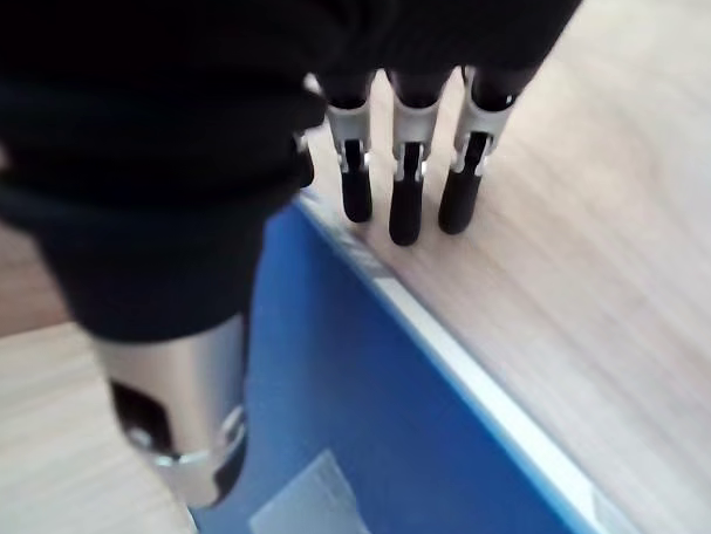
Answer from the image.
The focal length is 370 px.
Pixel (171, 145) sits 1.8 in from the camera.
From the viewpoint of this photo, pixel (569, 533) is 2.9 in away.
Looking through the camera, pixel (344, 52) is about 2.4 in away.
